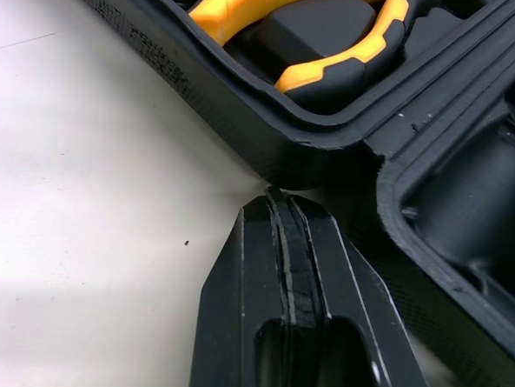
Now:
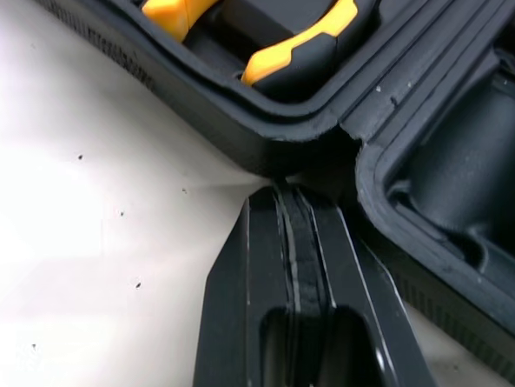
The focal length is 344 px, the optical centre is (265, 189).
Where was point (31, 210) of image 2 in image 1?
[131, 270]
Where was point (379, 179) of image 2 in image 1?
moved
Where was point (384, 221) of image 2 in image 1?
moved
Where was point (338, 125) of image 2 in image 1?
moved
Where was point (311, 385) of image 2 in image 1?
on the gripper
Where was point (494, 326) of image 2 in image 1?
on the gripper
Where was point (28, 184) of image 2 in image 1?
[132, 238]
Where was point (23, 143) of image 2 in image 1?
[135, 191]
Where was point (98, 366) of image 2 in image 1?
out of view
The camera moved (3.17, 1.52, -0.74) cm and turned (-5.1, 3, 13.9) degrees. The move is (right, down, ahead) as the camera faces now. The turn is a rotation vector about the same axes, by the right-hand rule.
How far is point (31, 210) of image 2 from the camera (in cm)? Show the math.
Match in image 1: (131, 270)
Lens distortion: small
Corrected for the turn = (131, 270) rotated by (5.1, -3, -13.9) degrees = (133, 272)
Shift in x = 133 - 31 = 102 px
Pixels from centre = 133 - 265 = -132 px
Depth = (focal length × move right - pixels from centre × move ahead) / shift = (344 × 3.17 - (-132) × (-0.74)) / 102 = (1090.48 - 97.68) / 102 = 992.8 / 102 = 9.7 cm
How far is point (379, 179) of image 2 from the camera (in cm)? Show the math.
Match in image 1: it moved, so can't triangulate
Estimated depth ≈ 7.2 cm
